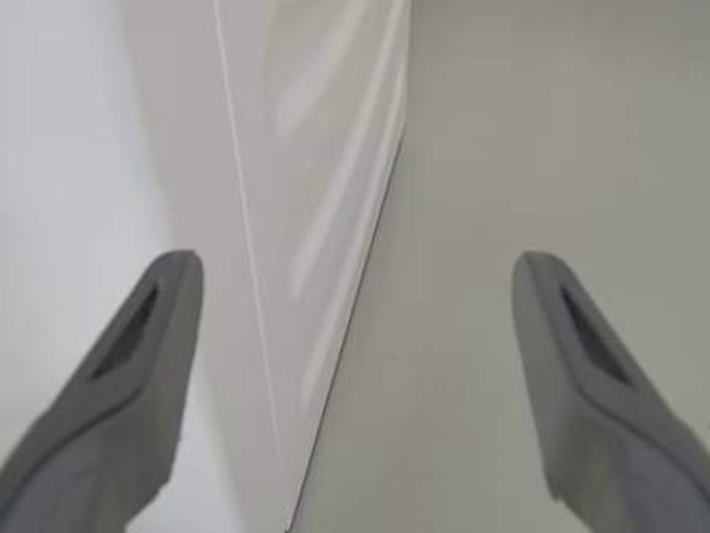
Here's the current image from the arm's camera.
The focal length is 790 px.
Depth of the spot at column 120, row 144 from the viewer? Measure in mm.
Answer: About 191 mm
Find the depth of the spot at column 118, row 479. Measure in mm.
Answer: About 77 mm
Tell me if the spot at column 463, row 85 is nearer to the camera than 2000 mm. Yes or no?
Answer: Yes
